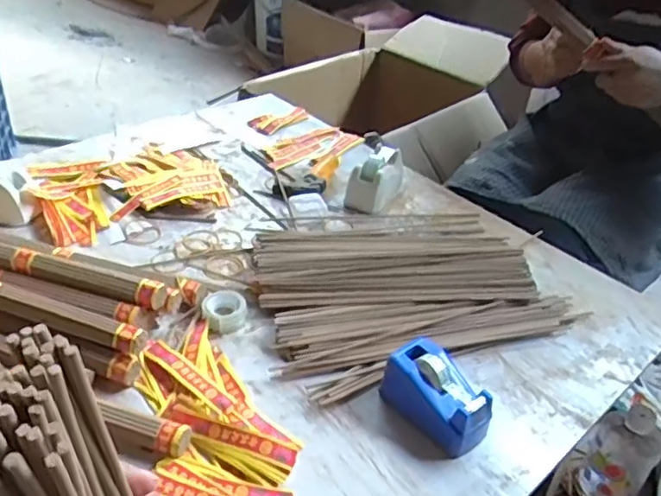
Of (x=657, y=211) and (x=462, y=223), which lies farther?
(x=657, y=211)

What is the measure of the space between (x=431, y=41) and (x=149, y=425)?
119.0 centimetres

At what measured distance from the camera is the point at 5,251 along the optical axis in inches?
24.57

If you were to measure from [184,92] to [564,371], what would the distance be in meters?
1.784

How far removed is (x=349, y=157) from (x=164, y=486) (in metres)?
0.619

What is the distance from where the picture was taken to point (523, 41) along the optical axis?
1131 millimetres

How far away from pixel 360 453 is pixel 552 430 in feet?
0.608

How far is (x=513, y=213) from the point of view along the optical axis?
35.17 inches

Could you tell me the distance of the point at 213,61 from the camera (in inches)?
93.87

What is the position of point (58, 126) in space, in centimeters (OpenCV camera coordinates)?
(-83.3, -37.1, 189.2)

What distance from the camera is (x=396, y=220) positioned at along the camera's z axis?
0.836m

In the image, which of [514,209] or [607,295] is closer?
[607,295]

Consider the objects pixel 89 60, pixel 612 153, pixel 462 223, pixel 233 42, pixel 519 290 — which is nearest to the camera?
pixel 519 290

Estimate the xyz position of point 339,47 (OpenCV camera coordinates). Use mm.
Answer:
(29, -643, 1990)

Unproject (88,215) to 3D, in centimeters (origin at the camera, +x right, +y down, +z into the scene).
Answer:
(-30.6, -4.1, 78.1)

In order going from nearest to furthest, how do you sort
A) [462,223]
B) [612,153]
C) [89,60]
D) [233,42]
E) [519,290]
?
1. [519,290]
2. [462,223]
3. [612,153]
4. [89,60]
5. [233,42]

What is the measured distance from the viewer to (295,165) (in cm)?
95.0

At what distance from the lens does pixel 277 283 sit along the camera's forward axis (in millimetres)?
674

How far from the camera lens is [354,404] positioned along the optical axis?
0.582 m

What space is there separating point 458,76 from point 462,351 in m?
0.896

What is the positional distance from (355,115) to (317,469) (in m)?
1.137

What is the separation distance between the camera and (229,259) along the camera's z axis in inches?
29.25

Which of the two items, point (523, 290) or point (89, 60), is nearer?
point (523, 290)
